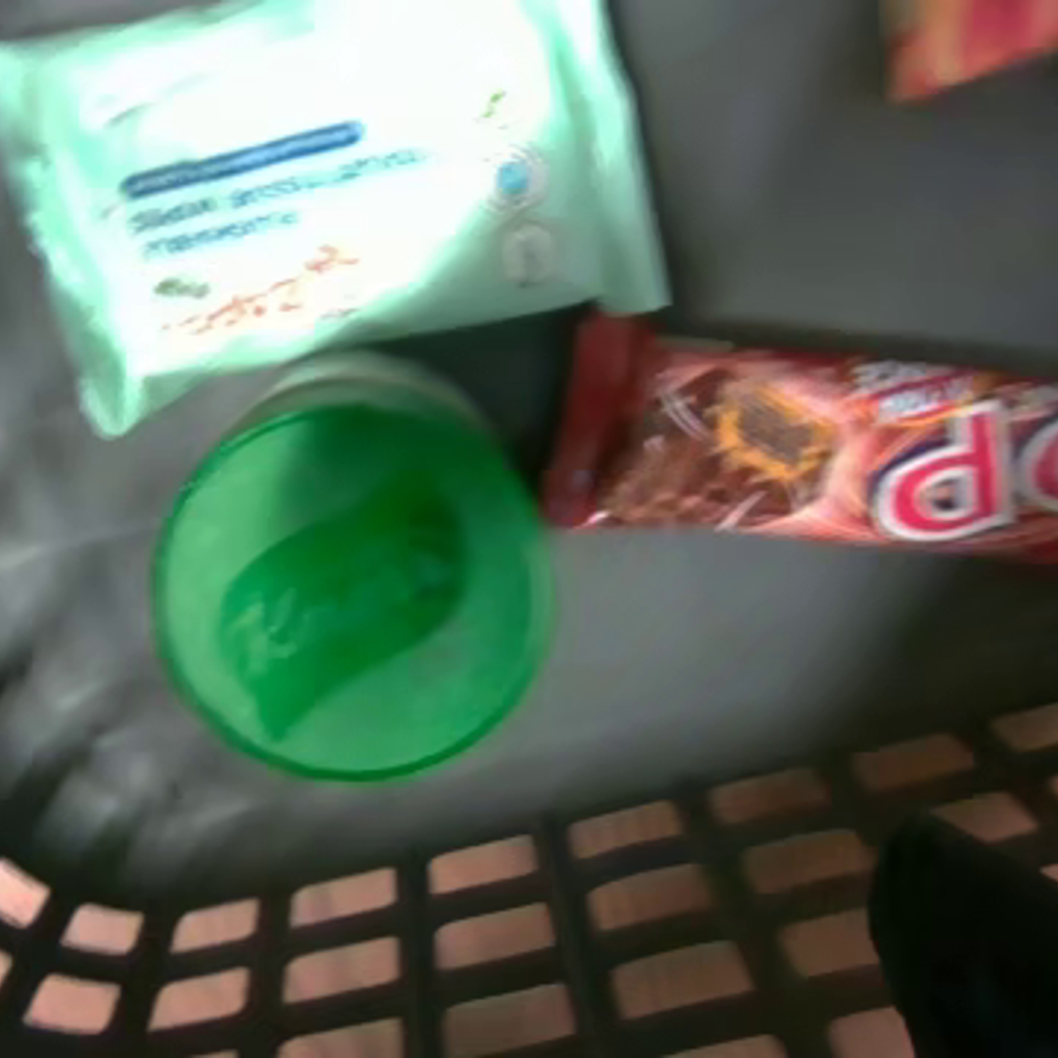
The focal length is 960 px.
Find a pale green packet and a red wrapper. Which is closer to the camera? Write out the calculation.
Pale green packet: at (321, 174), depth ≈ 19.3 cm
Red wrapper: at (836, 451), depth ≈ 22.0 cm
Depths: 19.3 < 22.0
Closer: pale green packet
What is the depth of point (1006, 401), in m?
0.220
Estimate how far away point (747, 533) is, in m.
0.236
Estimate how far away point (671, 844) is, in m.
0.229
